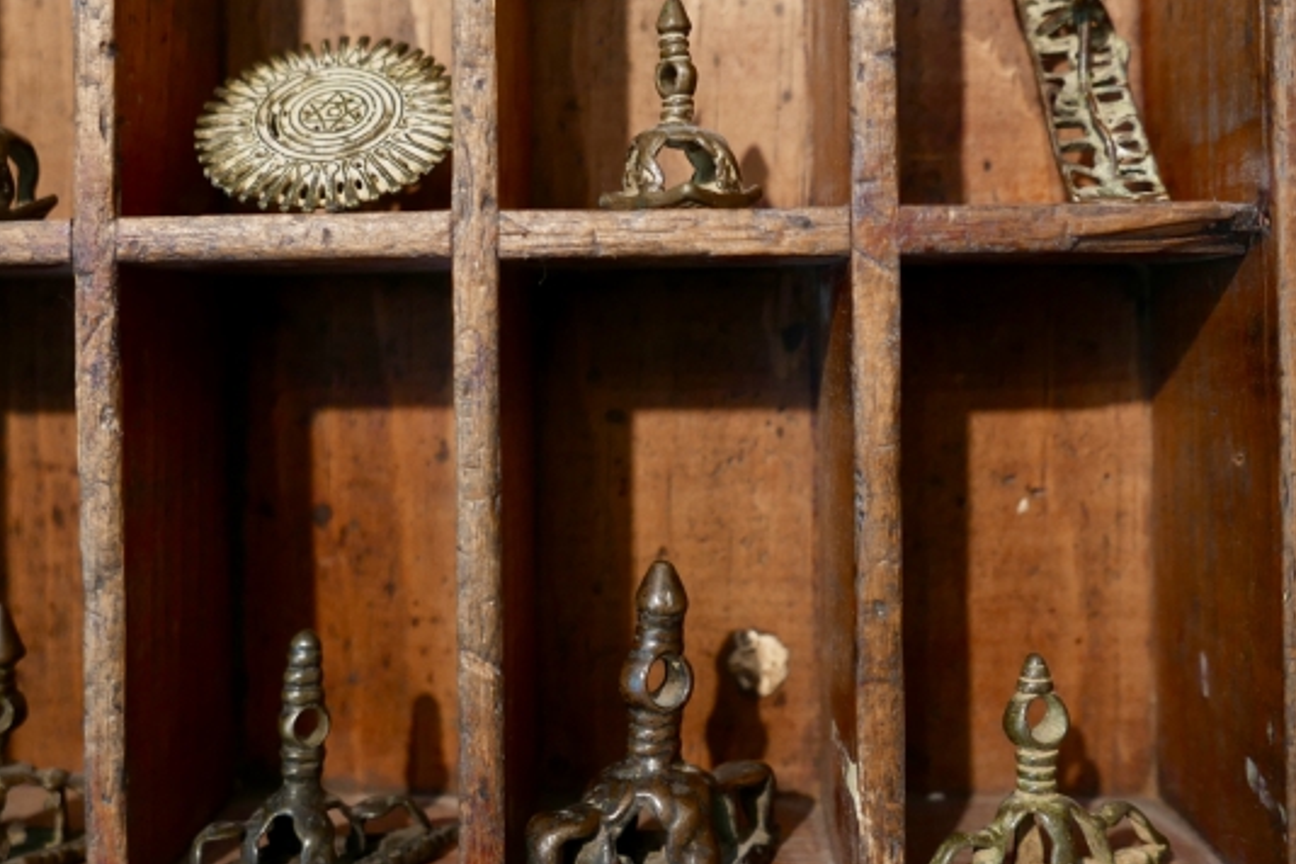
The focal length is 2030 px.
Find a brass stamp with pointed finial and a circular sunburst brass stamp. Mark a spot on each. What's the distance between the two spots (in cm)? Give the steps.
Brass stamp with pointed finial: at (654, 789), depth ≈ 31.5 cm
Circular sunburst brass stamp: at (328, 127), depth ≈ 33.7 cm
Offset in the image plane ≈ 11.7 cm
Depth offset = 33.7 - 31.5 = 2.2 cm
Distance = √(offset in the image plane² + depth offset²) = √(11.7² + 2.2²) = 11.9 cm
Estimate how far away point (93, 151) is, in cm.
31.7
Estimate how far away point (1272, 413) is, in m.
0.30
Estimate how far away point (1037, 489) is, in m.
0.35
